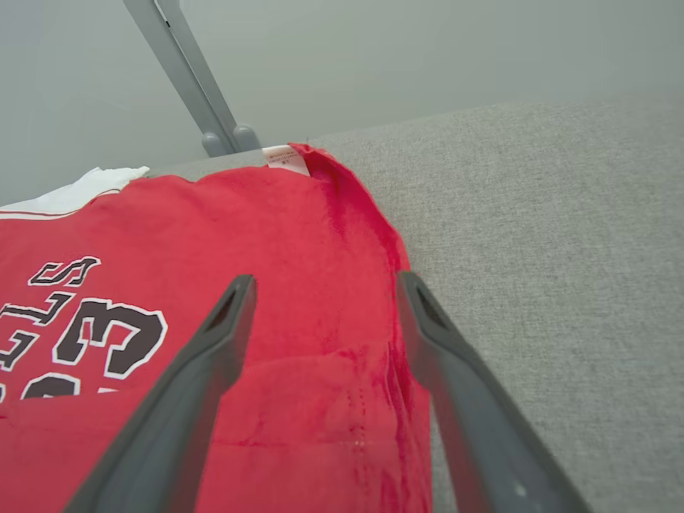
- Estimate the true distance between the spot at pixel (68, 489) and the spot at pixel (154, 201).
- 18.4 cm
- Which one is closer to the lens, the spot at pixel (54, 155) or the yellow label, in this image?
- not found
- Given 100 cm, is the spot at pixel (166, 33) nearer the camera than that? Yes or no?
- yes
- Locate the small white label and estimate the distance from the camera (centimeters).
- (286, 158), 24.4 cm
